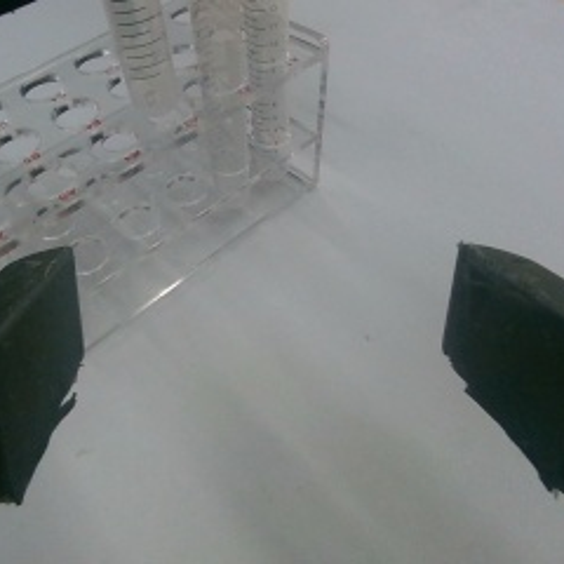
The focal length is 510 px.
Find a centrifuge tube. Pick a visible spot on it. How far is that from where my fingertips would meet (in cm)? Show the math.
Where the fingertips would meet: at (268, 311), depth ≈ 11.2 cm
Centrifuge tube: at (135, 48), depth ≈ 15.5 cm
Ahead = object depth - fingertip depth = 15.5 - 11.2 = 4.3 cm
Right of the fingertips ≈ -3.7 cm
Down from the fingertips ≈ -7.8 cm
Total distance = √(ahead² + right² + down²) = √(4.3² + (-3.7)² + (-7.8)²) = 9.6 cm
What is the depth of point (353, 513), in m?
0.16
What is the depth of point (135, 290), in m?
0.22
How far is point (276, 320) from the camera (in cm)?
20.4
